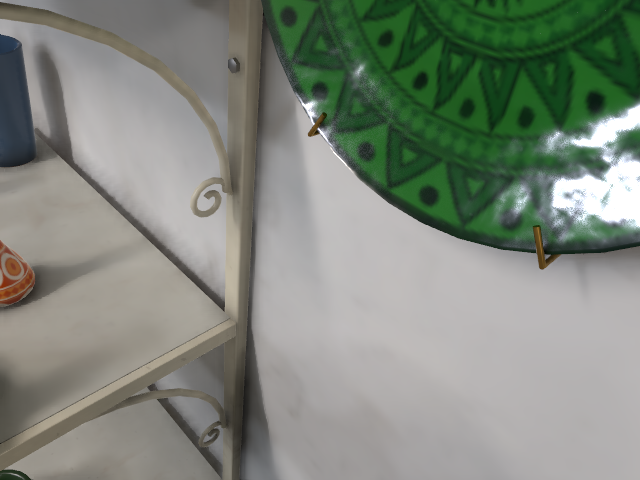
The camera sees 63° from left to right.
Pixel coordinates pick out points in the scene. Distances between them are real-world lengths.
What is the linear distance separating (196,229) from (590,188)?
51.4 cm

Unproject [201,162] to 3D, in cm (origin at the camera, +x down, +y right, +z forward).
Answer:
(-9.1, -14.0, 61.8)

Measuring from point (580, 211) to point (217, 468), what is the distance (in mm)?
888

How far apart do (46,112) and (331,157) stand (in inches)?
28.67

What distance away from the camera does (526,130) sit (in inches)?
12.00

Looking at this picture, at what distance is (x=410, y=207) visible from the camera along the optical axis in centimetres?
35.6

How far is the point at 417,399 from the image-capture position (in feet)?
1.60

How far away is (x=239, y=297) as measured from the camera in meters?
0.63

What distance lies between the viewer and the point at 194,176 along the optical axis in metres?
0.64

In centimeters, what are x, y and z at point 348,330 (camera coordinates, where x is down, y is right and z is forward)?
(9.1, 2.9, 52.8)

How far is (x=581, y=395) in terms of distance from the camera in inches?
14.22

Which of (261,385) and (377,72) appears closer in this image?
(377,72)

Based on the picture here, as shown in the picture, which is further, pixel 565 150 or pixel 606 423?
pixel 606 423

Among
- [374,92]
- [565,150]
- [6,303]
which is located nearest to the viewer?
[565,150]

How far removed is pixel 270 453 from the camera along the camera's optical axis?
2.548ft

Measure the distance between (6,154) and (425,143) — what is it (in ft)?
2.55

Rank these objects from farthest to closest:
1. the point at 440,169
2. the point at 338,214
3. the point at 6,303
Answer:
the point at 6,303 > the point at 338,214 > the point at 440,169

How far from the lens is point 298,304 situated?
0.58m

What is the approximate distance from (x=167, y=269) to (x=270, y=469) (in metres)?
0.35

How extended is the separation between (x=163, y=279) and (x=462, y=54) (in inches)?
20.15

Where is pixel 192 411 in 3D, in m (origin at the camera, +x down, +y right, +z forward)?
(0.315, -0.234, 0.963)

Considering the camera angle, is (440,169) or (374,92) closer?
(440,169)

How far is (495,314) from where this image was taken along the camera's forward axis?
0.39 meters
